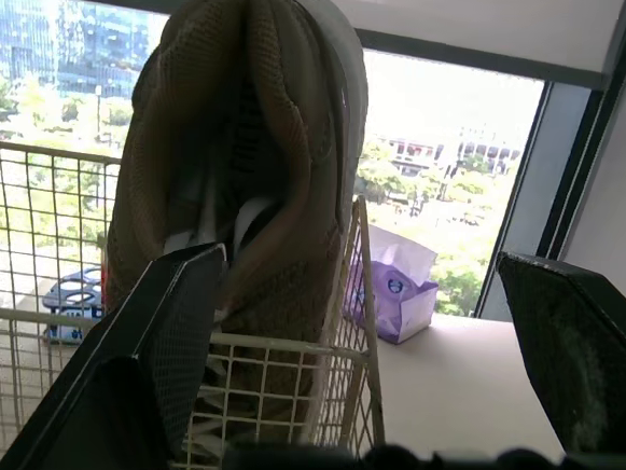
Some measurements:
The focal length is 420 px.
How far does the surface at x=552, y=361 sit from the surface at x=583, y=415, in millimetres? 11
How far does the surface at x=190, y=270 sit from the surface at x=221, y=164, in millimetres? 80
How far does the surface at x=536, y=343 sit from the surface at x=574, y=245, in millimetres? 914
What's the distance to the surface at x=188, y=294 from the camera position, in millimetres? 76
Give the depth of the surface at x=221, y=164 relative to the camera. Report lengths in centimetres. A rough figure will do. 15
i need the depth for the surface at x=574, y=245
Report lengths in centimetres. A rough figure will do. 85
